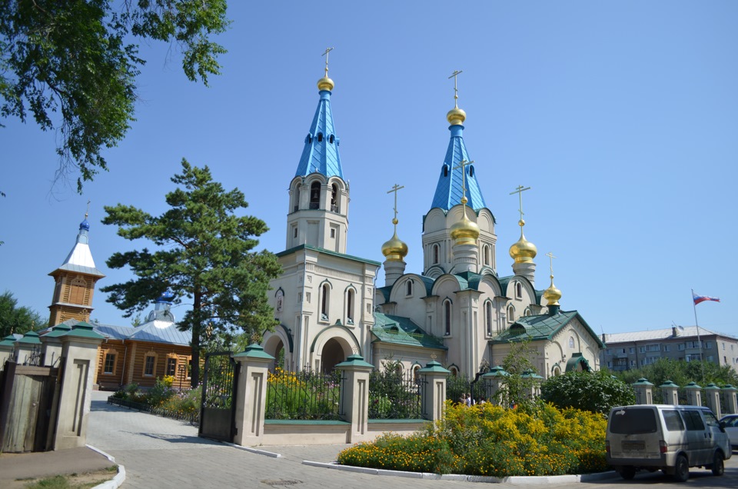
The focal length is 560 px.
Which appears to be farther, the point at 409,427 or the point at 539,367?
the point at 539,367

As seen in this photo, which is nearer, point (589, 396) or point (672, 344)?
point (589, 396)

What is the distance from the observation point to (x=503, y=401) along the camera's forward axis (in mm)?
13328

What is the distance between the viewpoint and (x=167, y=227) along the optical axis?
805 inches

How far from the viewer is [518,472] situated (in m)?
9.46

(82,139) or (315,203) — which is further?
(315,203)

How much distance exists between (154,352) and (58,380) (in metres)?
24.4

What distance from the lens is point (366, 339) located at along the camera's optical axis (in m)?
27.0

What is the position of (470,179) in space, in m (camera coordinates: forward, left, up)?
(37.34, -6.73, 4.32)

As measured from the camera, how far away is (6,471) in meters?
7.19

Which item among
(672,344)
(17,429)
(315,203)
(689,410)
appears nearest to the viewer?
(17,429)

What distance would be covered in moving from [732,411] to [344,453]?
22155 millimetres

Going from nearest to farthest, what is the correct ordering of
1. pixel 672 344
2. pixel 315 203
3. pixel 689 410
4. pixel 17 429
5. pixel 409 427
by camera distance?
pixel 17 429 < pixel 689 410 < pixel 409 427 < pixel 315 203 < pixel 672 344

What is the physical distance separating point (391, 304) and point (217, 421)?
75.5 ft

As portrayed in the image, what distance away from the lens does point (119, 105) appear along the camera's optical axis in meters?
9.27

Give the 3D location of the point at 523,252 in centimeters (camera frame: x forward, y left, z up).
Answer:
(3859, -1066, -56)

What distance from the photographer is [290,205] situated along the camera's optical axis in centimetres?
2773

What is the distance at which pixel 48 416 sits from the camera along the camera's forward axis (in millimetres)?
9281

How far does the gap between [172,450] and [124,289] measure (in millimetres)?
11271

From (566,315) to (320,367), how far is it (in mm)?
14579

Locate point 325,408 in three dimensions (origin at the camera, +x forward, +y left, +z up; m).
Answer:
(13.48, 1.04, -3.95)

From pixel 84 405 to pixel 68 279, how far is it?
29759 mm

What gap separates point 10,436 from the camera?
29.1ft
